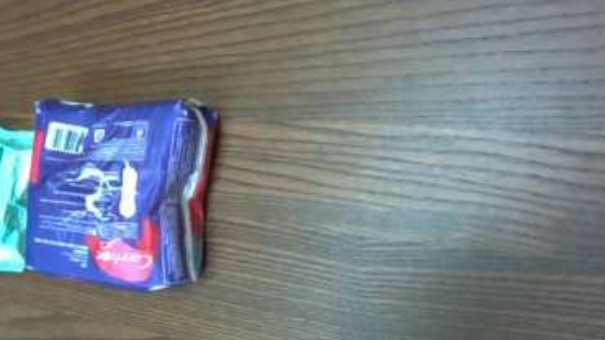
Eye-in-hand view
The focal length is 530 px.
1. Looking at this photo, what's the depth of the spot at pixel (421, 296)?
Estimated at 33.7 cm.
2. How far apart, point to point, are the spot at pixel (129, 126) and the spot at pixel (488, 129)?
About 22.2 cm.
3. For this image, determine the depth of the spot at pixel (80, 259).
34.1 cm, roughly.
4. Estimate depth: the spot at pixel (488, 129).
33.6 cm.
